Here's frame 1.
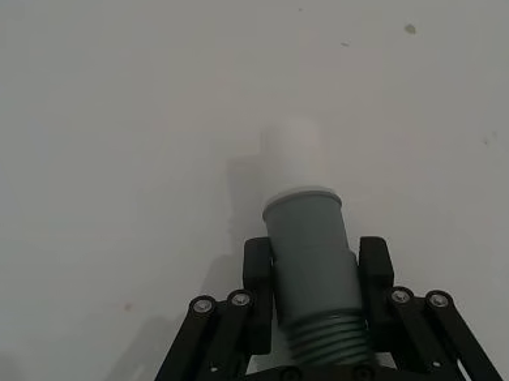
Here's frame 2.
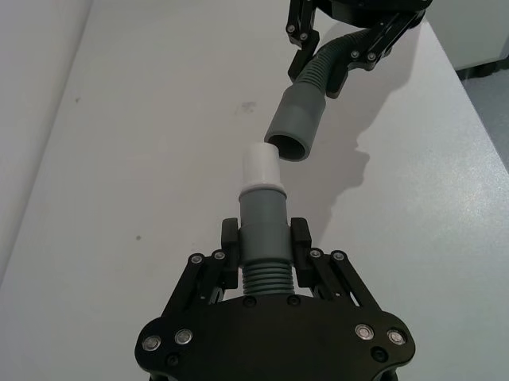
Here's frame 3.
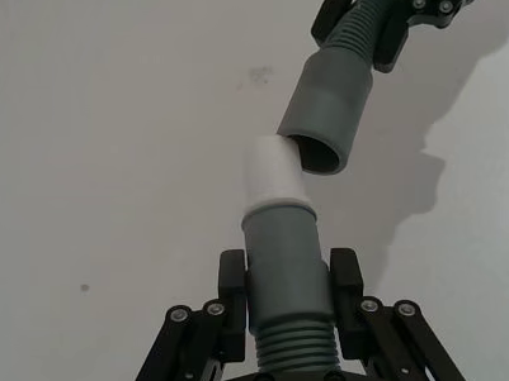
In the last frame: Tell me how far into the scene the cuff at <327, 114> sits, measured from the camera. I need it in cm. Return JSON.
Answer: {"value_cm": 16.5}
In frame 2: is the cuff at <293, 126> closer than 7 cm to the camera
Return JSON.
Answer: {"value": false}
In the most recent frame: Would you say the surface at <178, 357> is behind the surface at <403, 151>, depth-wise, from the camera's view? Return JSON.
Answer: {"value": false}
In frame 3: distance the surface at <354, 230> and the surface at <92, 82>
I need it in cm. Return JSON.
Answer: {"value_cm": 21.0}
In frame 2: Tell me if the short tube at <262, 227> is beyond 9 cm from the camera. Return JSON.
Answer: {"value": true}
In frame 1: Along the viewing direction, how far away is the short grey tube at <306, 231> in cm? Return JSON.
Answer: {"value_cm": 15.1}
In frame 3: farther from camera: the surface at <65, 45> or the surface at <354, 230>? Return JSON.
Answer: {"value": "surface at <65, 45>"}
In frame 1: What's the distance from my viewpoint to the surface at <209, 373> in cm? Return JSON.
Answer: {"value_cm": 11.5}
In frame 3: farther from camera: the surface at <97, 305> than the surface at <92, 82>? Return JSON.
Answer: {"value": false}
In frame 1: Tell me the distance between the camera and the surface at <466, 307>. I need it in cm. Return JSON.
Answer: {"value_cm": 16.1}
